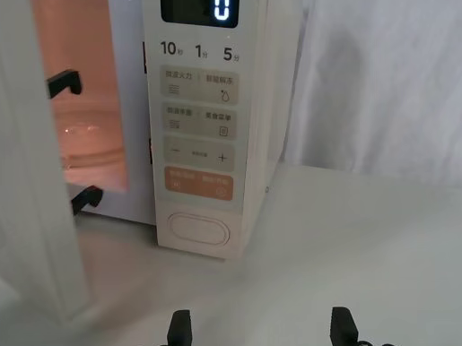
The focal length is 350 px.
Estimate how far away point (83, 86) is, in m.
0.603
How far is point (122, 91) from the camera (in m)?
0.267
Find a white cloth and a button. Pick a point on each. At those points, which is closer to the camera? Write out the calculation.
White cloth: at (413, 88), depth ~ 53.4 cm
Button: at (197, 229), depth ~ 31.5 cm
Depths: 31.5 < 53.4
Answer: button
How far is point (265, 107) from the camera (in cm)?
29.8
